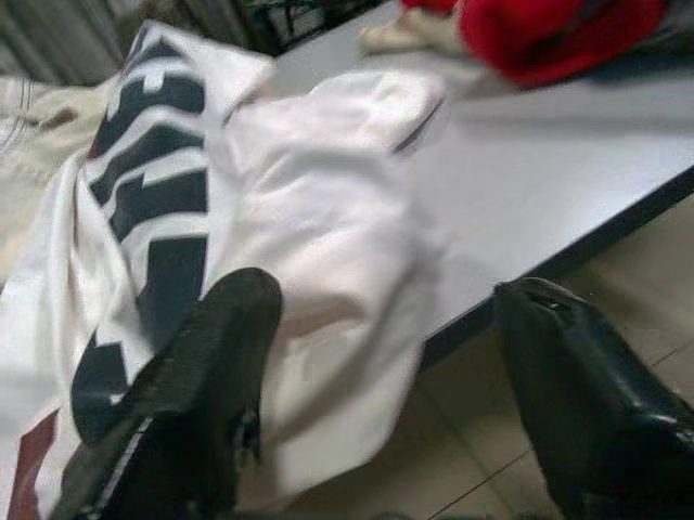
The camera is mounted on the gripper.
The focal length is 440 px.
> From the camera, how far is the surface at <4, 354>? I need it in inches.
7.9 in
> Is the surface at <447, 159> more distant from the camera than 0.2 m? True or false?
true
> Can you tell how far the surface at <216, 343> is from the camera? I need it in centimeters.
6.9 cm
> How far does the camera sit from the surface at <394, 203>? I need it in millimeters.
121 mm
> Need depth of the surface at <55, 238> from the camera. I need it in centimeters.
23.4 cm
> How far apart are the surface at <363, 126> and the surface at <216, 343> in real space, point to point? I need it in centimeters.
26.0 cm
